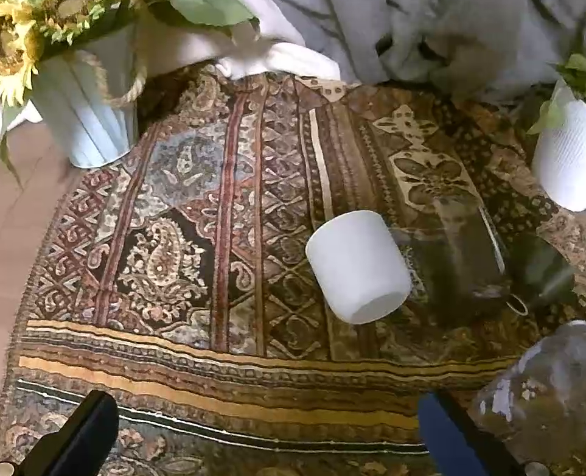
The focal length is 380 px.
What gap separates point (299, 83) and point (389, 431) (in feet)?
1.418

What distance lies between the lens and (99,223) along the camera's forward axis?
340 millimetres

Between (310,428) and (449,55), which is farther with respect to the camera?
(449,55)

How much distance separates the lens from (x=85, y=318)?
0.272m

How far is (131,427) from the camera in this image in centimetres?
21.9

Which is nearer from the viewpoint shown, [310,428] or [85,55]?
[310,428]

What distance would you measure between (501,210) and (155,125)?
440mm

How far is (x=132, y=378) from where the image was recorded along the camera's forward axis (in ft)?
0.799

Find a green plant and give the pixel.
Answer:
(584, 149)

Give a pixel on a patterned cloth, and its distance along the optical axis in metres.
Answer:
[213, 362], 0.257 metres

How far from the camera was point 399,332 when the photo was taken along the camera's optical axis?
0.282 m

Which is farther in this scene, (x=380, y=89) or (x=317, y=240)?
(x=380, y=89)

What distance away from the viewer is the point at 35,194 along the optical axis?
0.372 meters

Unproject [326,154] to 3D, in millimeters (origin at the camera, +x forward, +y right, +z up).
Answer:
(423, 39, 96)

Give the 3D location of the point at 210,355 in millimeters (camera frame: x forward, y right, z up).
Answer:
(261, -60, -86)

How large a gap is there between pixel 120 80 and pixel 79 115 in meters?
0.058

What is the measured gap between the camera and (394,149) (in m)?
0.441

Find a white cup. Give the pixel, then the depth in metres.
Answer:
(359, 268), 0.252 metres

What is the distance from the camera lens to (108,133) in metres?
0.372

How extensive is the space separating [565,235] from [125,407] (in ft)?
1.608
